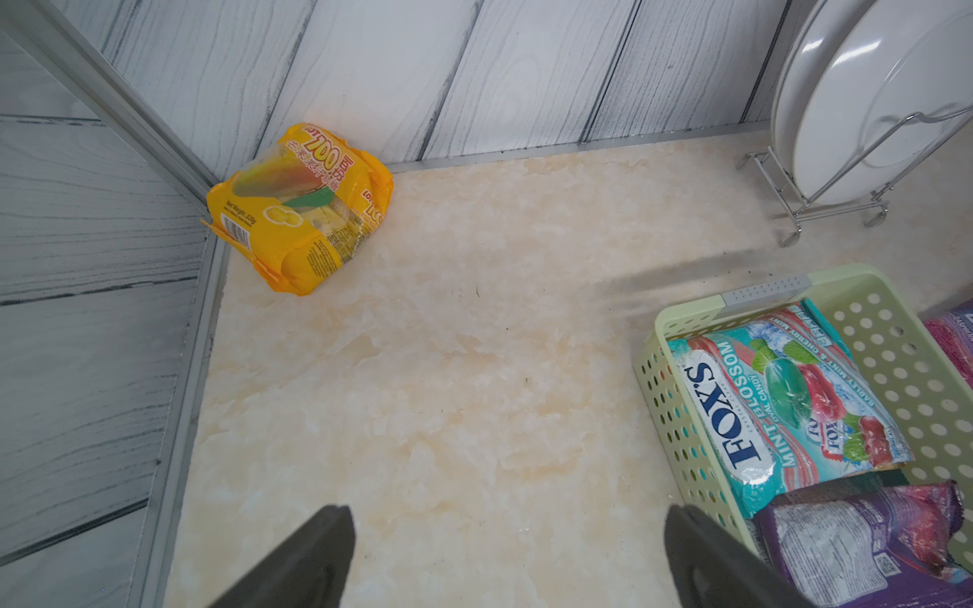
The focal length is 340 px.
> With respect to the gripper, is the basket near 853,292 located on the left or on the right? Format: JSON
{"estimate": "right"}
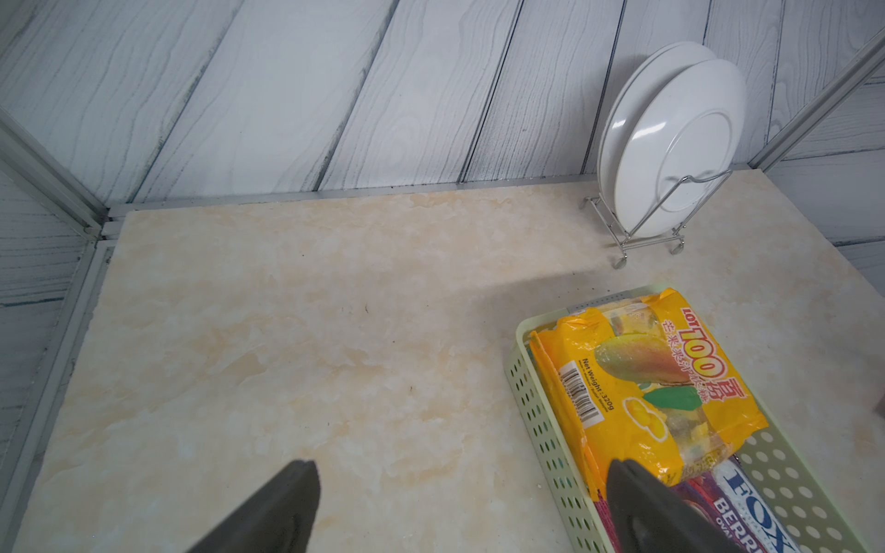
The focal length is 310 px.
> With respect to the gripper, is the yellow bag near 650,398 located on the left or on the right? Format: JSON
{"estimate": "right"}
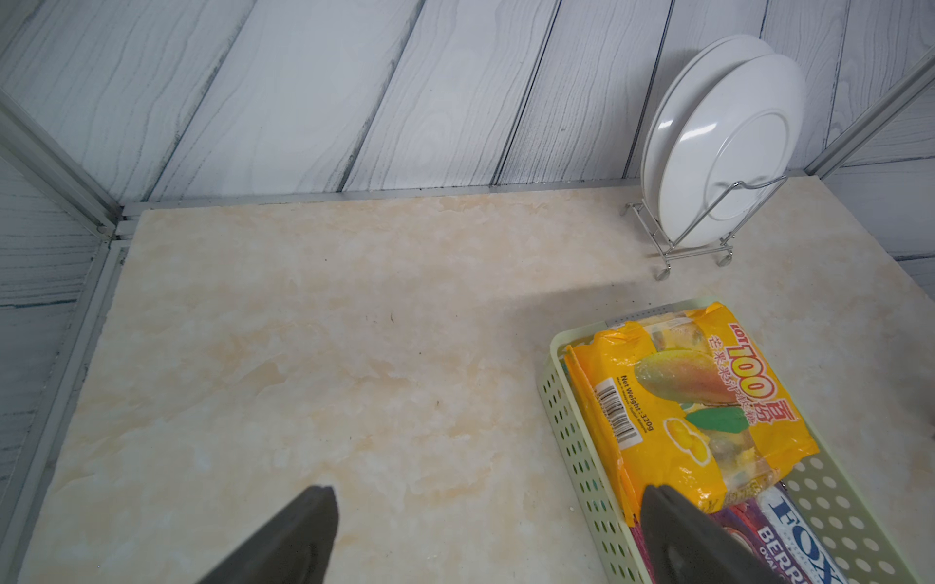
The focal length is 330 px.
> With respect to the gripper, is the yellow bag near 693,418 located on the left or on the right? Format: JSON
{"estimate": "right"}
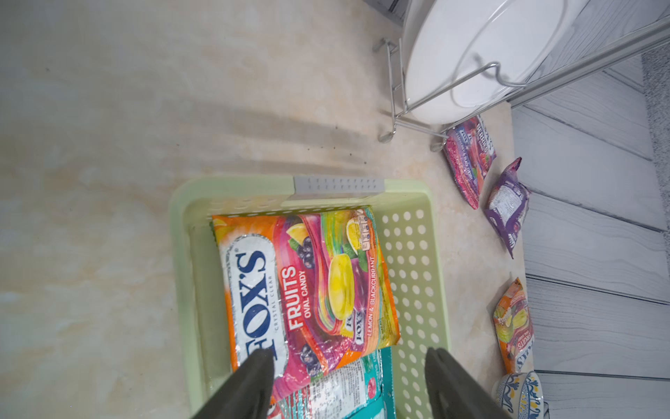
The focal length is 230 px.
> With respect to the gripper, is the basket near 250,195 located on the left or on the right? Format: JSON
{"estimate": "left"}
